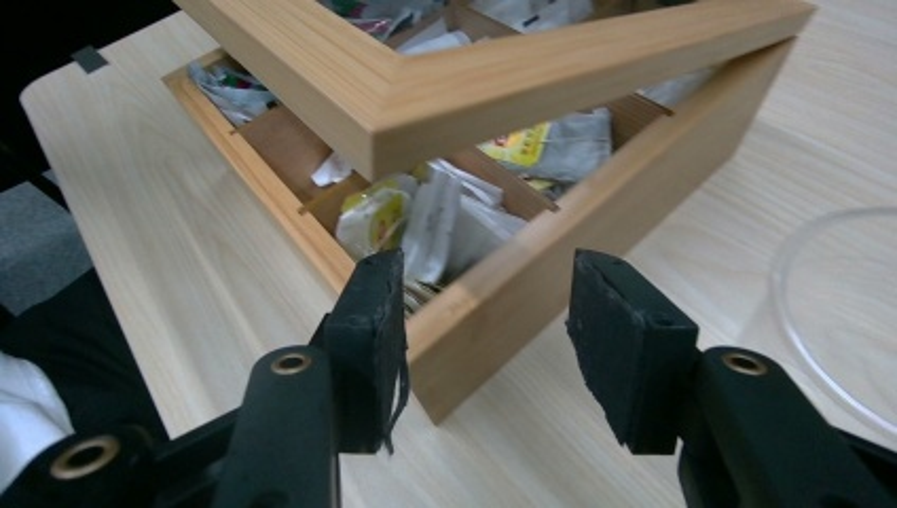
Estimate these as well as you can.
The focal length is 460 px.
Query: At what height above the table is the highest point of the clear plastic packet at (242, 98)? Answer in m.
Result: 0.079 m
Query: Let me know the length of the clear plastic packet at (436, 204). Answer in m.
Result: 0.042 m
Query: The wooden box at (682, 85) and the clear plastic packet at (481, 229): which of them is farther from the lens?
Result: the wooden box
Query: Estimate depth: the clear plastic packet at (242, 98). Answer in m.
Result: 0.233 m
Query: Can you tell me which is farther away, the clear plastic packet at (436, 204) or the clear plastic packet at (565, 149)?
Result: the clear plastic packet at (565, 149)
